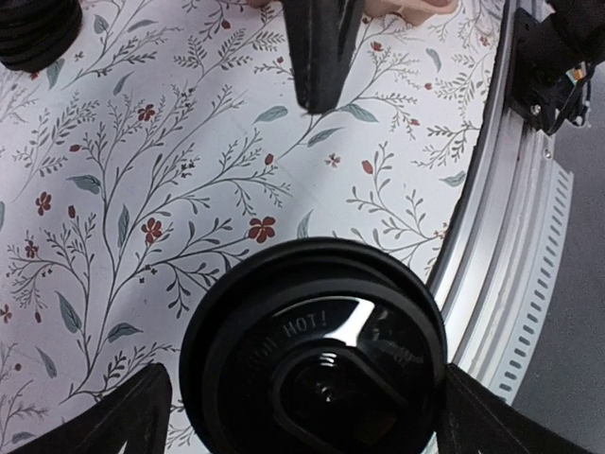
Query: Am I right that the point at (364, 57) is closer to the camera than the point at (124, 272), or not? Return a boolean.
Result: false
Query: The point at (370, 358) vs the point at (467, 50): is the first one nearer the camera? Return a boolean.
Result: true
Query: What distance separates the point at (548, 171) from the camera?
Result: 25.5 centimeters
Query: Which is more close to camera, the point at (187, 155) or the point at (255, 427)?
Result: the point at (255, 427)
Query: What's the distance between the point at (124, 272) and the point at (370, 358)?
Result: 17.3 centimeters
